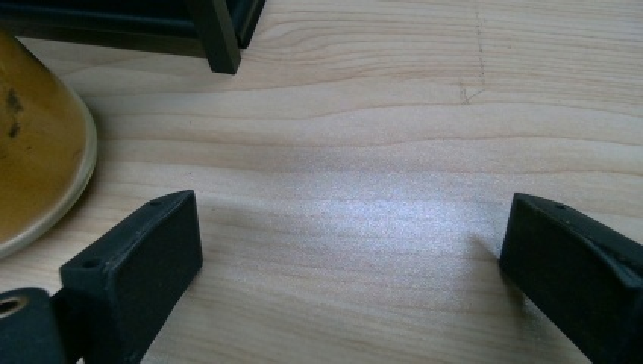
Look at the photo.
Guess how far the spot at pixel (222, 241) is from the lens. Roughly is fine. Tell me briefly.
That's 132 mm.
Compute the depth of the spot at pixel (250, 173) in camera coordinates. Roughly is fine. Tell me briefly.
155 mm or so.
Now find how far the spot at pixel (264, 62) is from the spot at pixel (630, 138). Roughly is fine. Tell me briefly.
Straight line: 182 mm.
Is the spot at pixel (630, 138) more in the foreground than the spot at pixel (502, 34)? (yes/no)
Yes
Distance from camera to the spot at pixel (264, 62): does it exceed 260 mm? (yes/no)
No
